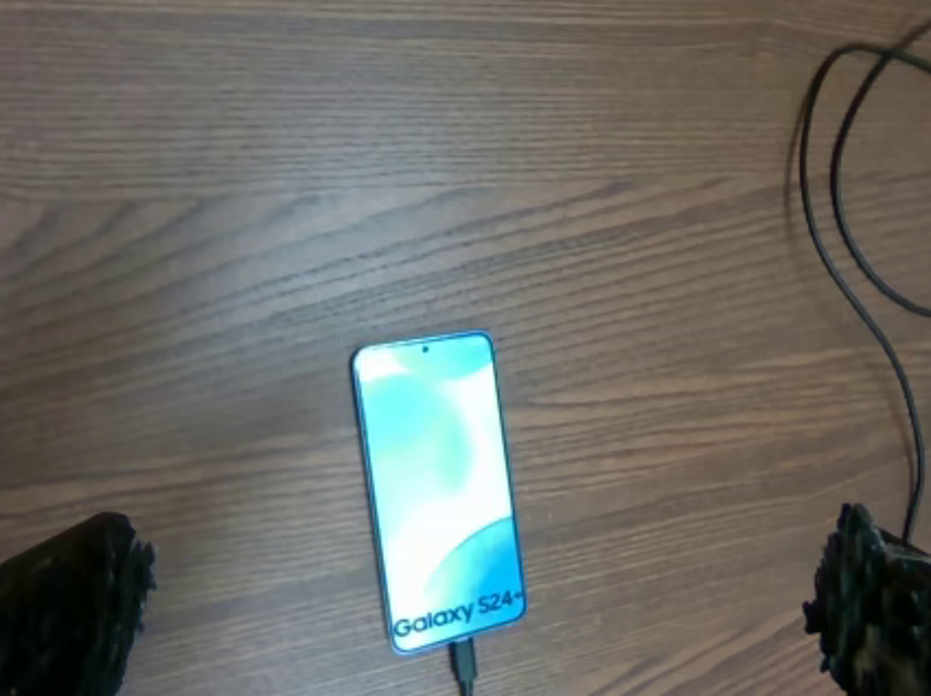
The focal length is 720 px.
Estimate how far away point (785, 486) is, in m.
0.46
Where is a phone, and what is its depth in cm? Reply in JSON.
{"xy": [428, 379], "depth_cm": 36.9}
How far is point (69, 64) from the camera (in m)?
0.32
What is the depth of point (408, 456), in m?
0.36
